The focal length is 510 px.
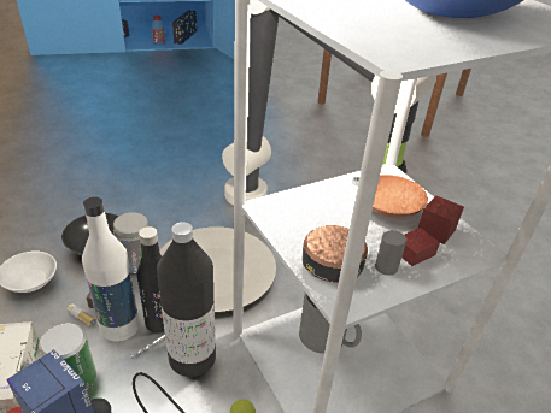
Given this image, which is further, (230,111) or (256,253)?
(230,111)

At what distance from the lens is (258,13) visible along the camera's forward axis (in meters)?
1.027

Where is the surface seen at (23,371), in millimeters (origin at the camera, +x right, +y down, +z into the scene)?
(-338, 221, 662)

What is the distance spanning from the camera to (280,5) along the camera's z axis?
54.7 cm

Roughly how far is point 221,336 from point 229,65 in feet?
4.415

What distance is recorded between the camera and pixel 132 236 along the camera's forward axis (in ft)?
3.389

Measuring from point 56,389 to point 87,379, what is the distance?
0.219m

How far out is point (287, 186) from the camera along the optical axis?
55.18 inches

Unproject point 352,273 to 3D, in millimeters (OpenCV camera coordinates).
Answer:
(81, 71, 534)

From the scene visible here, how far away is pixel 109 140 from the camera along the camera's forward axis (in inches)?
60.72

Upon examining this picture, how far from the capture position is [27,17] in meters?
1.938

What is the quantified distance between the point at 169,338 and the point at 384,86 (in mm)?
606

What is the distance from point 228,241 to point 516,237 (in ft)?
2.157

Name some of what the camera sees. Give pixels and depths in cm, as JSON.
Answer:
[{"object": "block", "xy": [418, 247], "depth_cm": 69.3}, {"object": "cube", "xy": [440, 218], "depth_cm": 72.2}, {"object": "cylinder", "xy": [390, 252], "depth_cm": 65.5}]

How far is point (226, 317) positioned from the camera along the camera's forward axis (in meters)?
1.014

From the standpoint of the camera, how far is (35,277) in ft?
3.495
